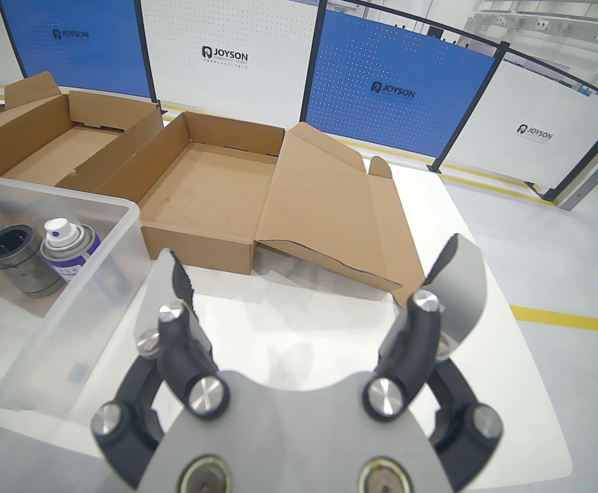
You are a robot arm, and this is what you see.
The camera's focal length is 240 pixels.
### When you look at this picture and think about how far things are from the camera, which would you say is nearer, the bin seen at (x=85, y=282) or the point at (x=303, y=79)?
The bin seen at (x=85, y=282).

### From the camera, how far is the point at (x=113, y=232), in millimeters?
Estimated at 216 mm.

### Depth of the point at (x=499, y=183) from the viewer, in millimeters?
I'd say 2348 mm.

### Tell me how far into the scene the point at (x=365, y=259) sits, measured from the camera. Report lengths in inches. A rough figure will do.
About 13 in.

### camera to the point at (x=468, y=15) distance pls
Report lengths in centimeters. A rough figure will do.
Approximately 199 cm.

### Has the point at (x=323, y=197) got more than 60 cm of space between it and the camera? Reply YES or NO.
NO.

